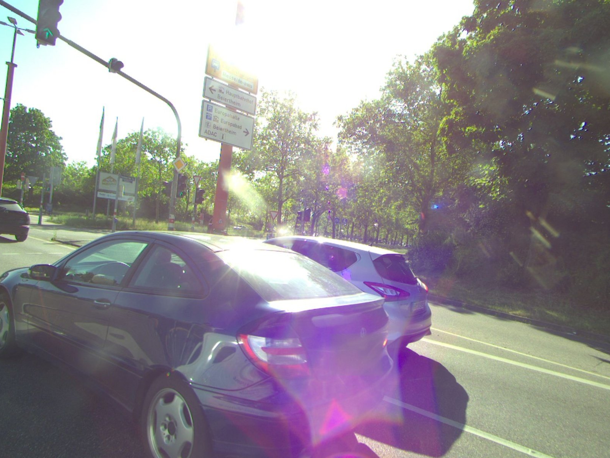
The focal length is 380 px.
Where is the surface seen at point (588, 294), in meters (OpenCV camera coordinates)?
(8.69, 1.91, 10.94)

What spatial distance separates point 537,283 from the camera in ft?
41.6

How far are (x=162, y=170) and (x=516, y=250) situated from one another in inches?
1414

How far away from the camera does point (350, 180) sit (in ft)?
99.1

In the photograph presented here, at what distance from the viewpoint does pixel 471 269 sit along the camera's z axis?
14.5 meters

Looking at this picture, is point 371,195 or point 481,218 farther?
point 371,195

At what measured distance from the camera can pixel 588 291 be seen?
36.1 ft

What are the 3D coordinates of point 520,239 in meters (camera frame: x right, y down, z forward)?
(8.85, 0.41, 14.92)

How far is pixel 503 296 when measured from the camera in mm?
12214

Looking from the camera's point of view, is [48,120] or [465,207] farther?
[48,120]

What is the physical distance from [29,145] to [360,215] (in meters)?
52.6

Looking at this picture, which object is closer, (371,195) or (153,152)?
(371,195)

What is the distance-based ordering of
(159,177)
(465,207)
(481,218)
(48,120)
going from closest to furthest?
(465,207) < (481,218) < (159,177) < (48,120)

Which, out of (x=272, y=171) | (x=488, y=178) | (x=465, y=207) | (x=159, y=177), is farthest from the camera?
(x=159, y=177)

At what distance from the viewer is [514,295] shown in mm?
12229

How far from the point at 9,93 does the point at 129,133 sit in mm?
13625

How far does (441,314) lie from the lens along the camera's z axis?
209 inches

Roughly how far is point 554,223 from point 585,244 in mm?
4118

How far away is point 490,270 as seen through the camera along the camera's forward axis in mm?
14492

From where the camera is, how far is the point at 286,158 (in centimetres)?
3755

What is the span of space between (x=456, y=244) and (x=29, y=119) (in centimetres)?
6345

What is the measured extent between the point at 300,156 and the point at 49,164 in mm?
41423

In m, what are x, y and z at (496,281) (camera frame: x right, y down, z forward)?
(7.21, 1.88, 13.63)
